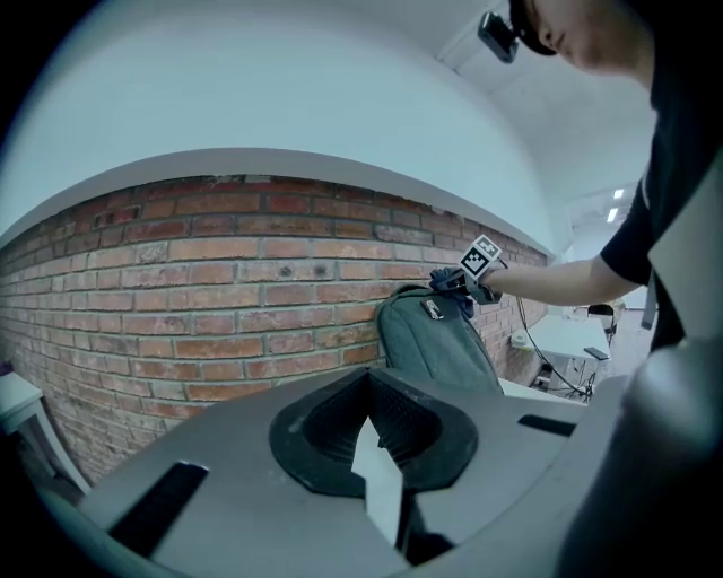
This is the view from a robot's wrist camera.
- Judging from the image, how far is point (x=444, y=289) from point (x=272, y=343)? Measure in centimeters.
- About 47.9 centimeters
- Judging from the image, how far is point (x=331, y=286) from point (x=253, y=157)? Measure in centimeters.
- About 34.1 centimeters
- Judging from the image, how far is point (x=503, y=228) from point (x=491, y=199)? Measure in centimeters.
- About 25.2 centimeters
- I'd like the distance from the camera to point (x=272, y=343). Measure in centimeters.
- About 36.7 centimeters
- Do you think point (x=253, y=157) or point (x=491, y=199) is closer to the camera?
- Point (x=253, y=157)
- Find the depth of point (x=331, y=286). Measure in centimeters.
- About 43.1 centimeters
